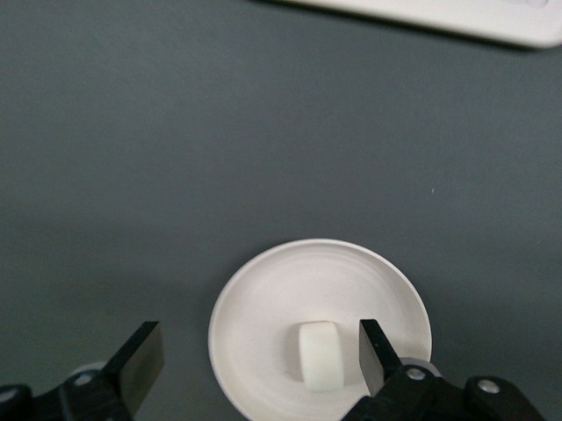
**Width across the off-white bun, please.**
1.5 in.

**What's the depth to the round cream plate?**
12.2 in.

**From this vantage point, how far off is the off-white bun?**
12.1 in.

